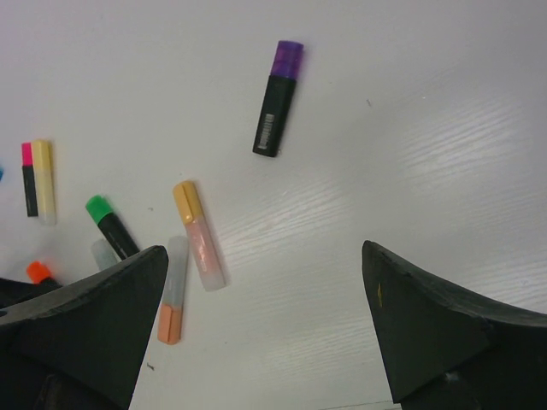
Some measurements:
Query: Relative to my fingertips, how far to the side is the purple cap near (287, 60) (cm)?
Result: Right by 1.7 cm
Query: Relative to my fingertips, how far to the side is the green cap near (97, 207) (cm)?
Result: Left by 20.8 cm
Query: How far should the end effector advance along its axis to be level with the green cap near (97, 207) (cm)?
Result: 18.1 cm
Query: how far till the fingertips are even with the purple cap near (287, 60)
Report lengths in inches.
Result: 8.3 in
